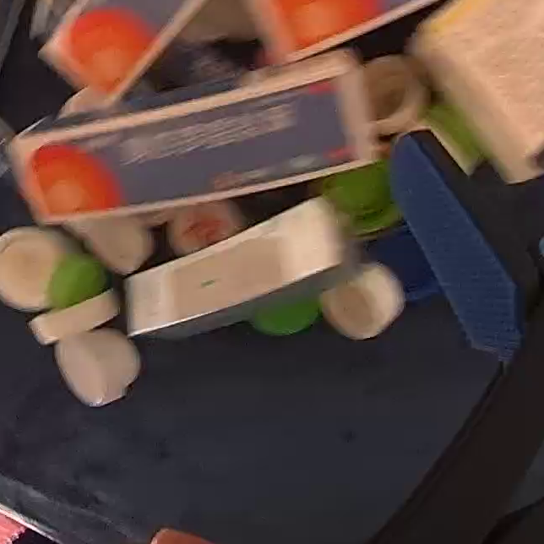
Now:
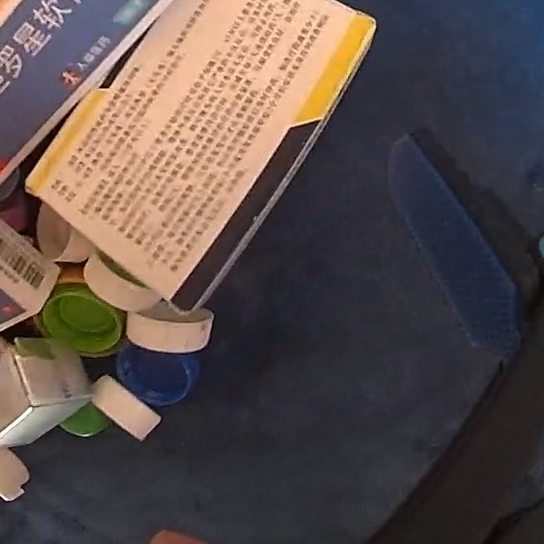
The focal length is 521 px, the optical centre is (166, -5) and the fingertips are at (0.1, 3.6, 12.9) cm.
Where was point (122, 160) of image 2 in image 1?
[512, 34]
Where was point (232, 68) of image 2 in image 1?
out of view
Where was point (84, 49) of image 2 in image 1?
out of view
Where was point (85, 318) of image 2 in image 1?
[357, 198]
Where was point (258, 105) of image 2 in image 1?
out of view
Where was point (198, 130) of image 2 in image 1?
out of view
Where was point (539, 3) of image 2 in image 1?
out of view
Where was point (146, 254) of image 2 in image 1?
[520, 112]
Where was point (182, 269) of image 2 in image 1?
[539, 133]
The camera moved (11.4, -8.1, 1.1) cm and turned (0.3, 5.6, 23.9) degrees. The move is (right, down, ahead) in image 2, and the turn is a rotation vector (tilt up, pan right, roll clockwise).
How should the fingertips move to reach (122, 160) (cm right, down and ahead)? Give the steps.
In image 1: (512, 34)
Lens distortion: too large to triangulate
Estimated depth ≈ 14.8 cm
Right of the camera ≈ -1.3 cm
Down from the camera ≈ 4.9 cm
Offset = (right, down, depth) - fingertips = (-1.3, 4.9, 14.8) - (0.1, 3.6, 12.9) = (-1.4, 1.3, 1.9) cm
Between the fingers? maybe
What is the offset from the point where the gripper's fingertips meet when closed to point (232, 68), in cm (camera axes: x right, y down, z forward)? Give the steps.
In image 1: out of view, so can't triangulate
Estimated depth ≈ 15.1 cm
Right of the camera = (x - centre x) · depth / focal length = (232 - 166) · 15.1 / 521 = 1.9 cm
Down from the camera = (y - centre y) · depth / focal length = (68 - (-5)) · 15.1 / 521 = 2.1 cm
Offset = (right, down, depth) - fingertips = (1.9, 2.1, 15.1) - (0.1, 3.6, 12.9) = (1.8, -1.5, 2.2) cm
Between the fingers? no
